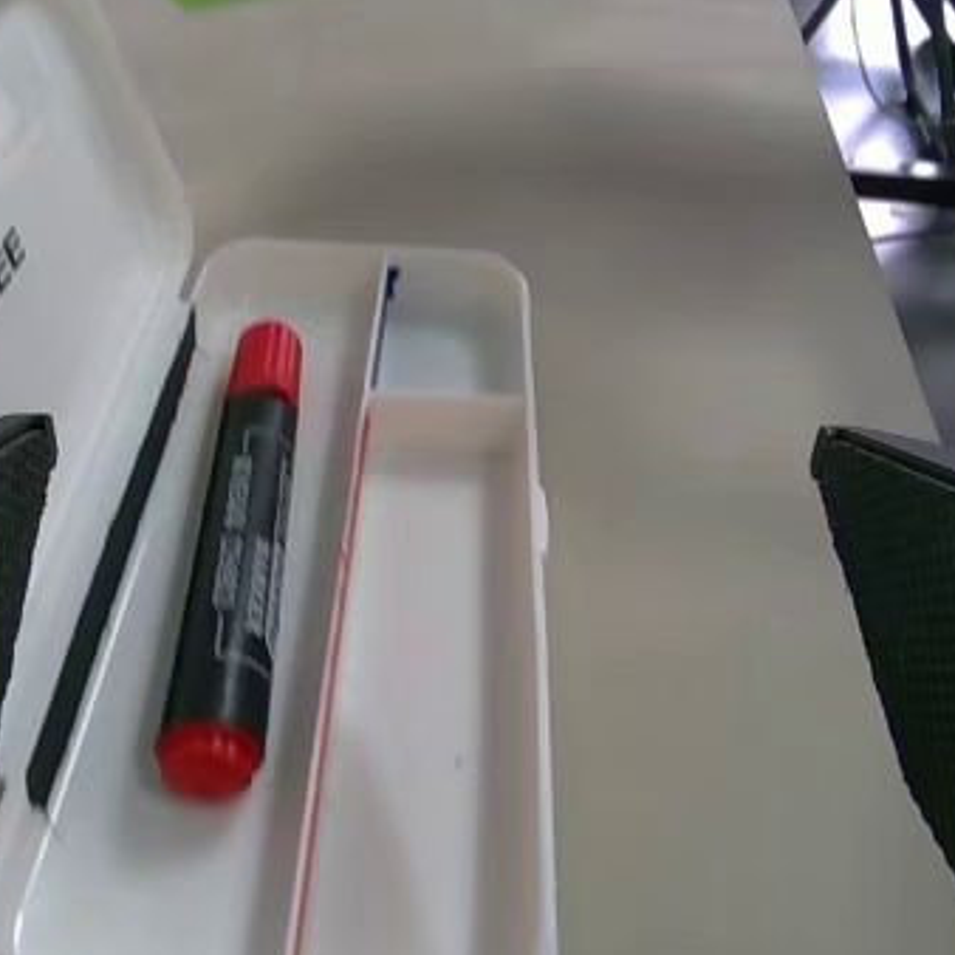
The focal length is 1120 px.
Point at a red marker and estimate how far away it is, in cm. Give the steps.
Position in the image: (230, 558)
Edge pixels: (196, 553), (282, 570)
Size in the image = √((282 − 196)² + (570 − 553)²) = 88 px
Real size ≈ 1.7 cm
Depth = focal length × real size ÷ size in the image = 1120 × 1.7 ÷ 88 = 21.6 cm
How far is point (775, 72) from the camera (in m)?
0.41
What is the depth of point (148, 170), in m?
0.26
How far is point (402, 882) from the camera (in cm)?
17.0
